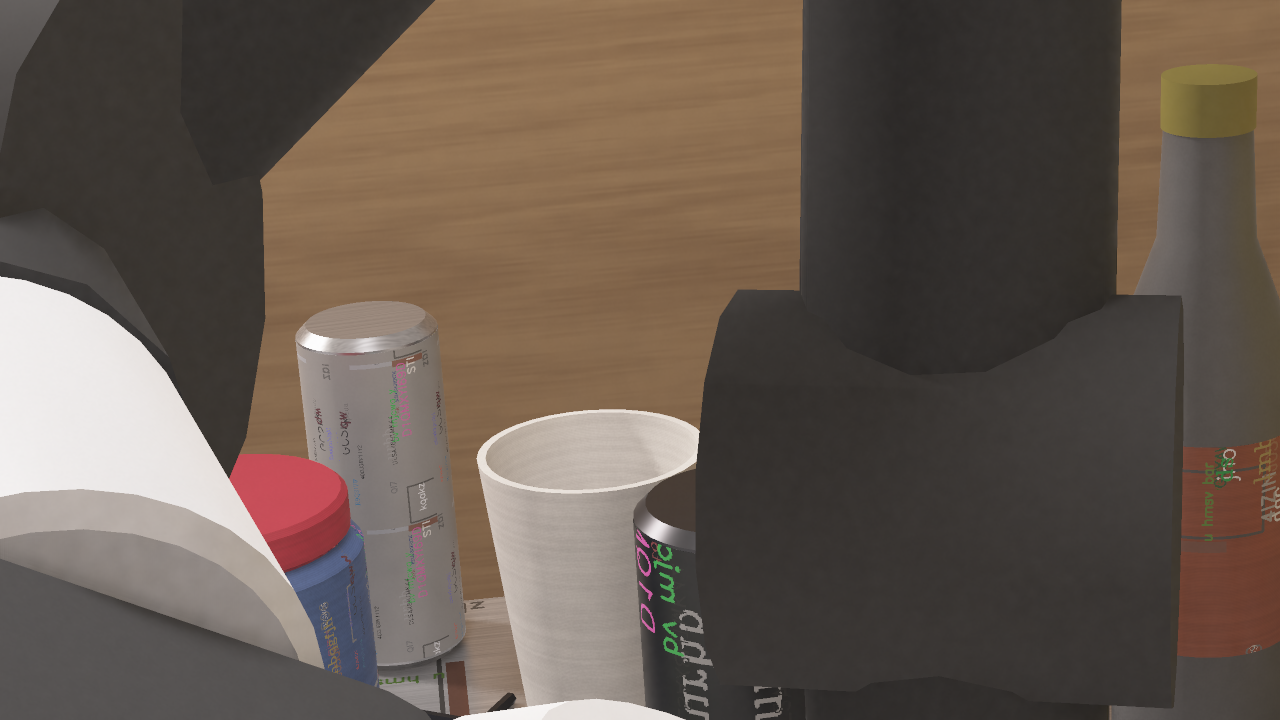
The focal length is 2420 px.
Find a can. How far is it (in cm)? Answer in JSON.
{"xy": [389, 466], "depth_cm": 89.4}
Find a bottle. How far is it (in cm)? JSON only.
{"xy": [1221, 398], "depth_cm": 77.6}
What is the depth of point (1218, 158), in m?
0.766
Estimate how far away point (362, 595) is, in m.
0.801
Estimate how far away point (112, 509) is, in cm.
24.9
